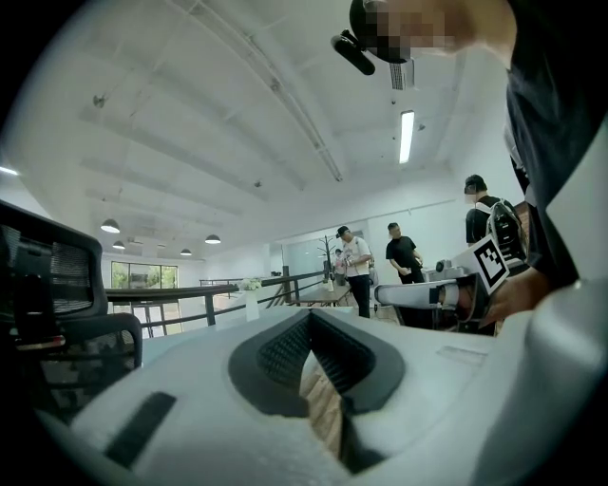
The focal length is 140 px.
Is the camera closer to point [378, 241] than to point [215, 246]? yes
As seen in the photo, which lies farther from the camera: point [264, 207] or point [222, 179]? point [264, 207]
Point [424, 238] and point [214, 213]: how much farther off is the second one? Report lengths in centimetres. 214 centimeters
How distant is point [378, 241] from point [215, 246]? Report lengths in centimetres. 709 centimeters
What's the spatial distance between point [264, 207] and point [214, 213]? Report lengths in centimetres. 219 centimeters
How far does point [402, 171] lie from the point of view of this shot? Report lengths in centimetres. 332 centimeters
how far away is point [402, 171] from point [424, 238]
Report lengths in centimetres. 191 centimeters
